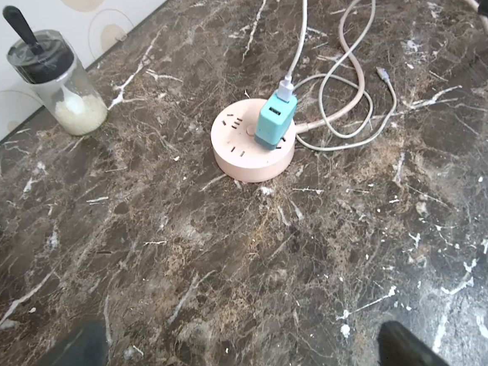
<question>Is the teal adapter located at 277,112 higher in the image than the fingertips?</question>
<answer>Yes</answer>
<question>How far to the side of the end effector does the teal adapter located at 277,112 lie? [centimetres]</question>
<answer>Right by 3.7 centimetres</answer>
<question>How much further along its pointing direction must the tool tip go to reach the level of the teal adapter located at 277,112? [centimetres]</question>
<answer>21.1 centimetres</answer>
